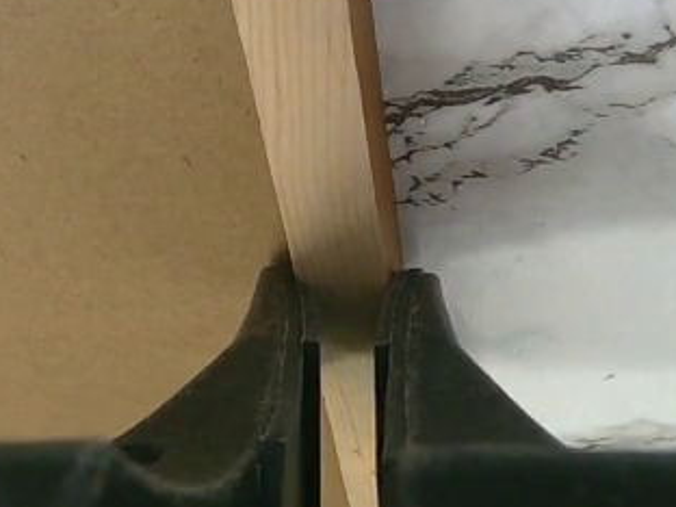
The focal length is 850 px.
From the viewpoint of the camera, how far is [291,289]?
0.436ft

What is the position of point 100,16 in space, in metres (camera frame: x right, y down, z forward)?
(-0.037, -0.037, 0.133)

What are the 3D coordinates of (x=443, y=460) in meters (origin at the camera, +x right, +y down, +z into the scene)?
(0.005, 0.010, 0.040)

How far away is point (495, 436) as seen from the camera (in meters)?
0.079

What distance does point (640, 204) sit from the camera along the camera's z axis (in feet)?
0.477

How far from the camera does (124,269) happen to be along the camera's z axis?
0.168 m

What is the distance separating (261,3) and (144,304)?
0.078 m

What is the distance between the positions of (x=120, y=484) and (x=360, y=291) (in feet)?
0.341

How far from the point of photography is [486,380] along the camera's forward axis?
0.094m

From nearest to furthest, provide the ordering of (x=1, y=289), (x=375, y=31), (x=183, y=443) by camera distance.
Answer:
(x=183, y=443) < (x=375, y=31) < (x=1, y=289)

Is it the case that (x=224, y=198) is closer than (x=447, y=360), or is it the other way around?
(x=447, y=360)

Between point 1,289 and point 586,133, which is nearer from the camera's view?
point 586,133

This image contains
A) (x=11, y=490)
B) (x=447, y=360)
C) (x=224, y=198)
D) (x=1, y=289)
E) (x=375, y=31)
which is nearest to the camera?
(x=11, y=490)

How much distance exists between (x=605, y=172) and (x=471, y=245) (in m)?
0.028

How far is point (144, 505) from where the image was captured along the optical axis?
0.144 ft

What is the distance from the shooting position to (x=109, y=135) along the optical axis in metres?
0.148

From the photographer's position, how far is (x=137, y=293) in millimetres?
172

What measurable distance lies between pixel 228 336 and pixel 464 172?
0.208 ft

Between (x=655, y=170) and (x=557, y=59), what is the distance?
2.8cm

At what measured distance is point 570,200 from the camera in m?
0.146

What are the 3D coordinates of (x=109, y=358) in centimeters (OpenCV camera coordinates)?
(-4.8, 2.2, 18.5)

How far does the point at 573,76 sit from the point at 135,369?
0.365 ft
